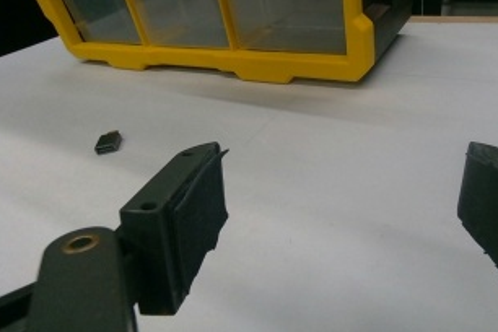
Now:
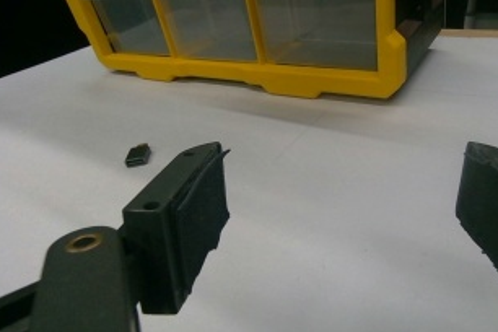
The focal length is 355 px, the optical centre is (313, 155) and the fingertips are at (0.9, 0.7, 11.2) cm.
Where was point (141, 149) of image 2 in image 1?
[112, 136]
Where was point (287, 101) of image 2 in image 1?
[259, 87]
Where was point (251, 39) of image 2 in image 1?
[222, 26]
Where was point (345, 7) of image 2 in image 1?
out of view
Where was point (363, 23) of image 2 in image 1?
[334, 8]
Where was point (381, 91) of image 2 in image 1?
[351, 75]
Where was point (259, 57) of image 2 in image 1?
[231, 44]
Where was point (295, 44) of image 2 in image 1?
[267, 31]
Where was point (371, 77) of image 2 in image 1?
[341, 61]
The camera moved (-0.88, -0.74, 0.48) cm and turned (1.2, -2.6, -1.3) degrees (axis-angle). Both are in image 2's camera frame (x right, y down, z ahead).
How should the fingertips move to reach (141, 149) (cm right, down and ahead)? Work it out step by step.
Match in image 1: (112, 136)
Lens distortion: small
Without the rotation = (112, 136) rotated by (-1.2, 2.6, 1.3) degrees = (133, 140)
Disparity in y = 140 − 149 = -9 px, too small to triangulate
Depth ≈ 27.2 cm
Right of the camera = (x − centre x) × depth ÷ focal length = (141 − 313) × 27.2 ÷ 355 = -13.2 cm
Down from the camera = (y − centre y) × depth ÷ focal length = (149 − 155) × 27.2 ÷ 355 = -0.5 cm
From the fingertips = (right, down, depth) − fingertips = (-13.2, -0.5, 27.2) − (0.9, 0.7, 11.2) = (-14.1, -1.2, 16.0) cm
Is that point where the fingertips would close? no
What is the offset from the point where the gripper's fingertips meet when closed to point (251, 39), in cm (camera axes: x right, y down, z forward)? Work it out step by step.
Match in image 1: (222, 26)
Lens distortion: small
Without the rotation = (222, 26) rotated by (-1.2, 2.6, 1.3) degrees = (242, 34)
Disparity in x = 242 − 251 = -9 px, too small to triangulate
Depth ≈ 32.9 cm
Right of the camera = (x − centre x) × depth ÷ focal length = (251 − 313) × 32.9 ÷ 355 = -5.7 cm
Down from the camera = (y − centre y) × depth ÷ focal length = (39 − 155) × 32.9 ÷ 355 = -10.8 cm
From the fingertips = (right, down, depth) − fingertips = (-5.7, -10.8, 32.9) − (0.9, 0.7, 11.2) = (-6.6, -11.5, 21.7) cm
Is that point where the fingertips would close? no
